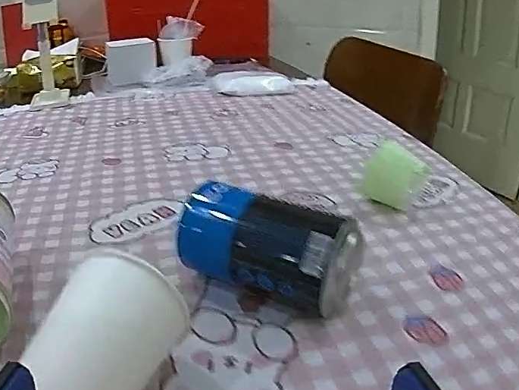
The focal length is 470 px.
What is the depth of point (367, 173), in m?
0.410
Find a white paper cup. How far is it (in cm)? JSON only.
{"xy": [106, 334], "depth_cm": 20.8}
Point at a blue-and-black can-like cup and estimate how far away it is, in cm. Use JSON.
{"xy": [291, 253], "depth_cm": 27.2}
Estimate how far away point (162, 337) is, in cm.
22.3
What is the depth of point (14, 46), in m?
1.053
